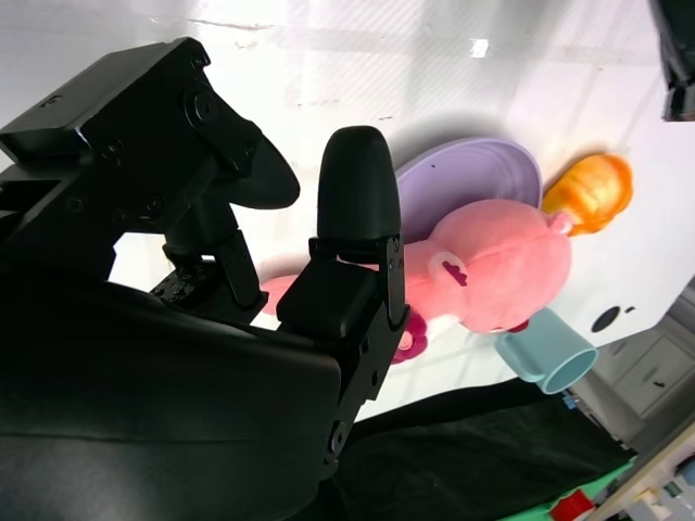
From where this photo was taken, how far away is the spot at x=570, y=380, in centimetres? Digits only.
50.2
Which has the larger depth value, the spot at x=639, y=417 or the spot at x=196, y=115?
spot at x=639, y=417
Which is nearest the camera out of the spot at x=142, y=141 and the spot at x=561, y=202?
spot at x=142, y=141
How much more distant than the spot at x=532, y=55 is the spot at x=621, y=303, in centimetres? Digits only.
34.2
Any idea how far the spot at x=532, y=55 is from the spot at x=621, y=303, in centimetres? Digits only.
49.7
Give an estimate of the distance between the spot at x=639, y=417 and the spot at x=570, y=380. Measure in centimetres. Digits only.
164.0
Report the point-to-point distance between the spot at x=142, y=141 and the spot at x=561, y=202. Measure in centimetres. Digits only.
40.1
